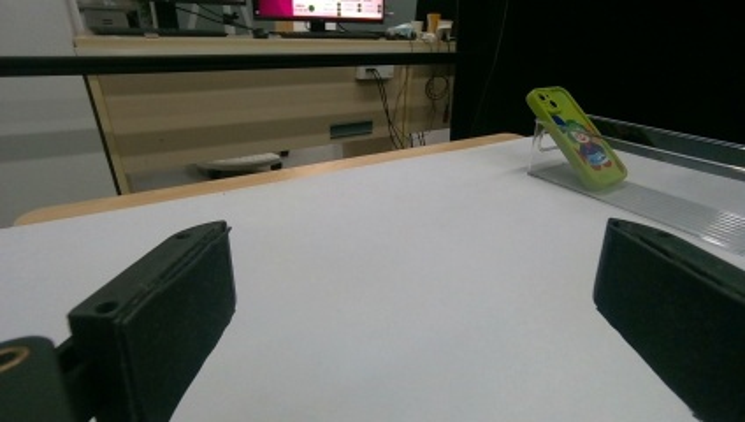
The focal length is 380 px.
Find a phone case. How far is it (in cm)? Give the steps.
Pixel: (591, 155)
Edges: (538, 88), (611, 185)
Size in pixels = √((611 - 538)² + (185 - 88)²) = 121 px
Actual size ≈ 15.6 cm
Depth = focal length × actual size / size in pixels = 380 × 15.6 / 121 = 49.0 cm
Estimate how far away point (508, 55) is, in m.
1.397
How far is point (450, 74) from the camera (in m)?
1.819
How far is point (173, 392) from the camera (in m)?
0.066
